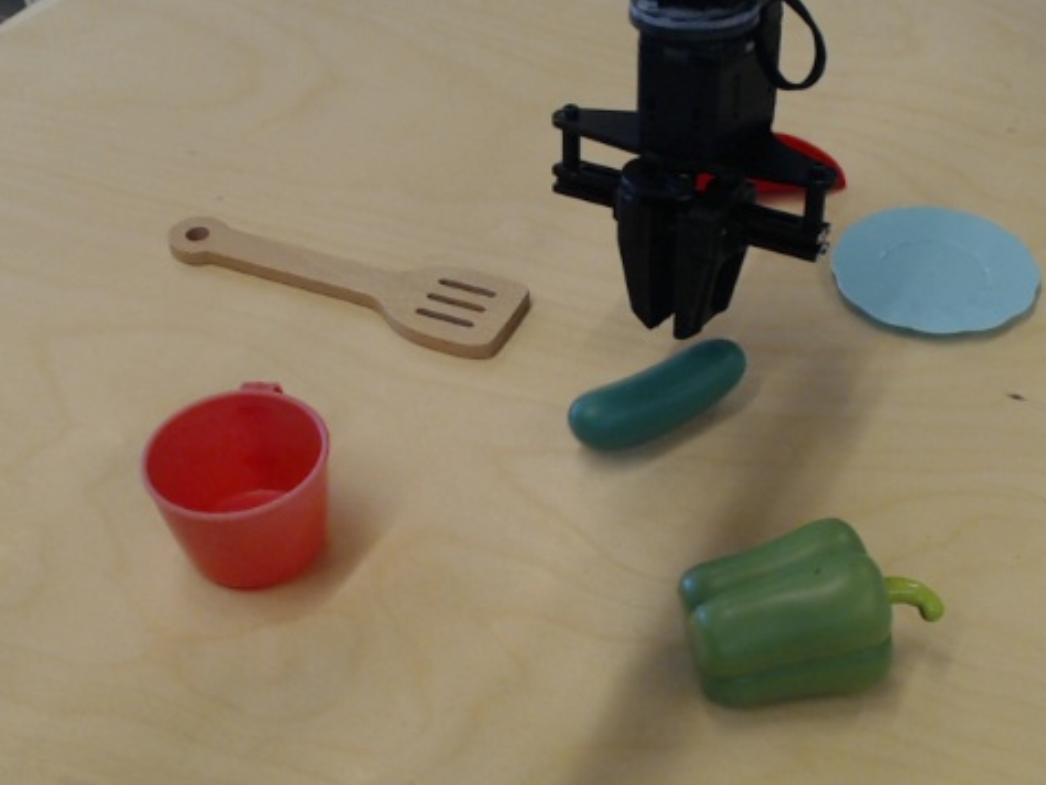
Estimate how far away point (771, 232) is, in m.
0.430
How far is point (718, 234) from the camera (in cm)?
43.2
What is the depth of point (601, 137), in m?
0.445
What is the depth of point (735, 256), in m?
0.461
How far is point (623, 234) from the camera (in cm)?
45.3
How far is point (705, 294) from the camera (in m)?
0.448
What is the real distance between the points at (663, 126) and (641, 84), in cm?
1.5
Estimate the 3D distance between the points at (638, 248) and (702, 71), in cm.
6.6
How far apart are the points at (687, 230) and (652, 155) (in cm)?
2.7
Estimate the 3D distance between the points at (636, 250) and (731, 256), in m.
0.032
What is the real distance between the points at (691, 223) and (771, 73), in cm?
5.6
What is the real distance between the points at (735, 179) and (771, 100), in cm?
3.1
